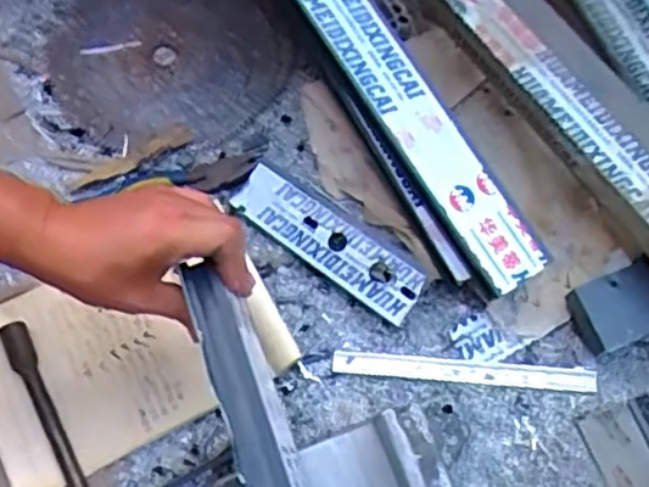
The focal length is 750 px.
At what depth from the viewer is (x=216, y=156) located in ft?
2.543

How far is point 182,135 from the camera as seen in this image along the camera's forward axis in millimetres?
769

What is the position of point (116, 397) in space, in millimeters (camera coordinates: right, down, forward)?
(-186, 138, 670)

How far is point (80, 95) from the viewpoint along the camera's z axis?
31.78 inches

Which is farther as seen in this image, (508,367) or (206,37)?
(206,37)

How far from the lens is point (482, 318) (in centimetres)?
69.6

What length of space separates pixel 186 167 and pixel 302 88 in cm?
15.5

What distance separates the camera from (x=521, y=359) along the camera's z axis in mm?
683

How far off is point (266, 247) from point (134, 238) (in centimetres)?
21.6

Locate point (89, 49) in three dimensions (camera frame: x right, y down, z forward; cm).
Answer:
(-26.0, -21.5, 82.8)

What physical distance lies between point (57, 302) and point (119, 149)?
0.566 feet

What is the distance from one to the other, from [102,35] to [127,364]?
0.388m

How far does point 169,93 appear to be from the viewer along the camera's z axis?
0.787 m

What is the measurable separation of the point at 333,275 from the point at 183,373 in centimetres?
16.2

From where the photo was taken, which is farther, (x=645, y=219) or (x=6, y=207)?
(x=645, y=219)

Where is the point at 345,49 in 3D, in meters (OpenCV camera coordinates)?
(0.019, -0.179, 0.690)

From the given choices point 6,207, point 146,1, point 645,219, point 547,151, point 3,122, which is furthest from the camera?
point 146,1

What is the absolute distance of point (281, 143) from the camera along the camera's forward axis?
2.577ft

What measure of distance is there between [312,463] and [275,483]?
3.21 inches

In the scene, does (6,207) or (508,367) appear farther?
(508,367)

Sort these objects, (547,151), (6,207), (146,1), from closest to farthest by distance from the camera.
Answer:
(6,207)
(547,151)
(146,1)

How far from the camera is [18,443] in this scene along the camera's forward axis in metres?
0.648

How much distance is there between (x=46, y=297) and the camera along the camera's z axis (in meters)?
0.702
